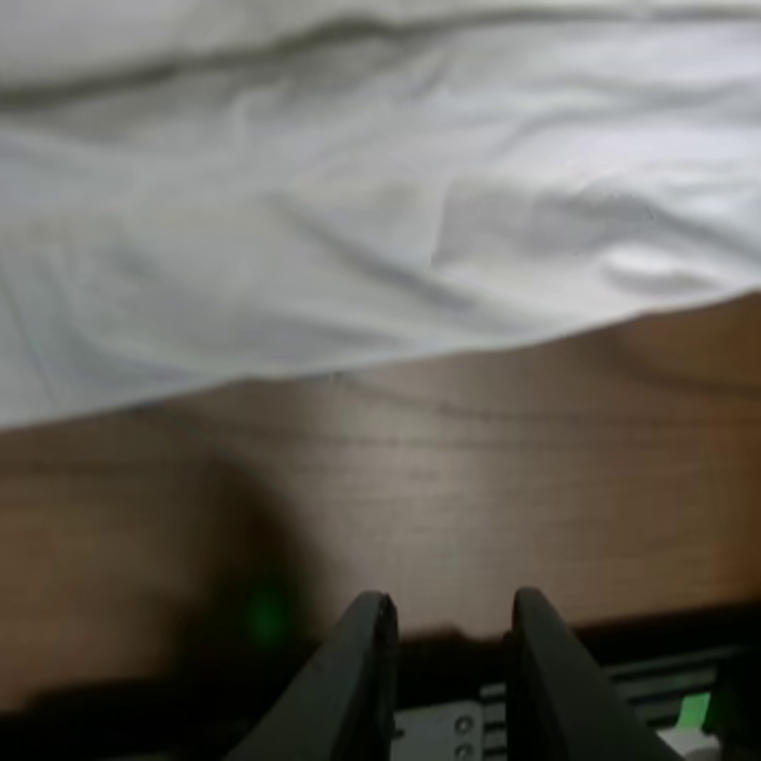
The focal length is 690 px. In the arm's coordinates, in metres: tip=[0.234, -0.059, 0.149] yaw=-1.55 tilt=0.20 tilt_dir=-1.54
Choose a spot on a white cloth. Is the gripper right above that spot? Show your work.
White cloth: at (223, 191)
Going straight down, the gripper lands at: (345, 284)
Offset right in the picture ≈ -0.034 m
Offset up in the picture ≈ 0.034 m
Picture right, in the arm's axes = (cos(yaw), sin(yaw)) = (cos(-1.55), sin(-1.55)) = (0.021, -1.000)
Picture up, in the arm's axes = (-sin(yaw), cos(yaw)) = (1.000, 0.021)
Move = offset right * picture right + offset up * picture up = -0.034 * (0.021, -1.000) + 0.034 * (1.000, 0.021) = (0.033, 0.035) m
Target = tip + move = (0.234, -0.059) + (0.033, 0.035) = (0.267, -0.024) m
Length of the move = sqrt(0.033^2 + 0.035^2) = 0.048 m
Lined up (within 0.02 m)? 0.048 >= 0.02, so no
